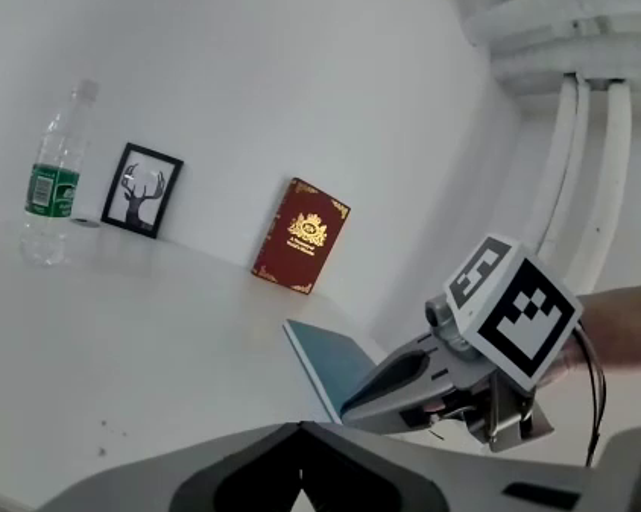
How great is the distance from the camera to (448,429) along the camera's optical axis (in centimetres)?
26.6

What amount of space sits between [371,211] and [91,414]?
74.3cm

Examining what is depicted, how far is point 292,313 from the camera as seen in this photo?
437 mm

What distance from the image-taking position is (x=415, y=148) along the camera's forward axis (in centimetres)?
73.3

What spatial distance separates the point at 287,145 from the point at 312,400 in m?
0.59

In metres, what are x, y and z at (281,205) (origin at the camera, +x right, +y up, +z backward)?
(-0.096, 0.129, -0.584)

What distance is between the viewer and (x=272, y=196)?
0.60 m

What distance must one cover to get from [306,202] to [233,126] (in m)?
0.26

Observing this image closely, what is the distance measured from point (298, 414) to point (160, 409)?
121 mm

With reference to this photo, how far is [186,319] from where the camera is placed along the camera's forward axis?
238 millimetres

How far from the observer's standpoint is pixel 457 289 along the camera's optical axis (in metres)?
0.16

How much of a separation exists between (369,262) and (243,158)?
484 mm

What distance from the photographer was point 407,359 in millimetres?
192

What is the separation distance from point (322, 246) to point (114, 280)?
0.49m

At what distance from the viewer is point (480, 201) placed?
0.90m

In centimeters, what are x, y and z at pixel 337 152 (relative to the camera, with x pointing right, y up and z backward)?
(5.1, 29.0, -64.2)

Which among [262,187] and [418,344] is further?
[262,187]

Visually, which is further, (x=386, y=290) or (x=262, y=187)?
(x=386, y=290)

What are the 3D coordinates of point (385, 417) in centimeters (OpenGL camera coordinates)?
(5.3, -11.9, -14.6)

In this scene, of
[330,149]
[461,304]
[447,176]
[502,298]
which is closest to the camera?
[502,298]

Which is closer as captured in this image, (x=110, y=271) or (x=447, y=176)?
(x=110, y=271)

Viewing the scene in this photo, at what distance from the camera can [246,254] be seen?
23.81 inches

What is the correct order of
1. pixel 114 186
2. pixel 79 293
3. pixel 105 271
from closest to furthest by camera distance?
pixel 79 293 < pixel 105 271 < pixel 114 186
